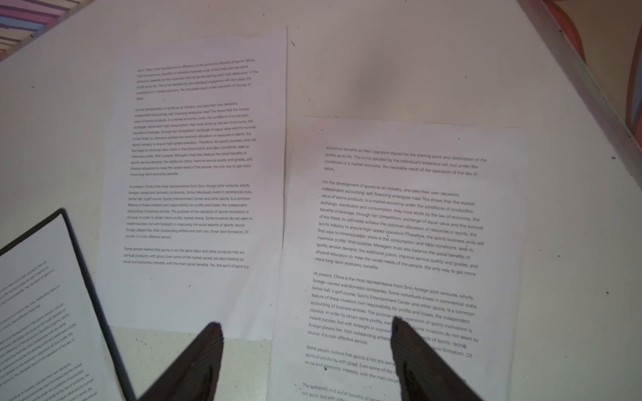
(1) What's the camera's distance to the spot at (302, 233)? Give it in meters. Roughly is fine.
Solution: Roughly 0.23 m
(2) What depth would a depth sensor at the camera report for the spot at (302, 49)? Give it in meters. Roughly is fine.
Solution: Roughly 0.25 m
(3) What distance is the spot at (140, 57) from the camera at? Give it in meters. Roughly is fine.
Solution: Roughly 0.26 m
(4) Less than 0.1 m between the lens and the spot at (565, 19)? True or false?
Solution: False
(5) Give me the depth of the spot at (439, 260). Give it in meters. Roughly is fine.
Solution: Roughly 0.22 m
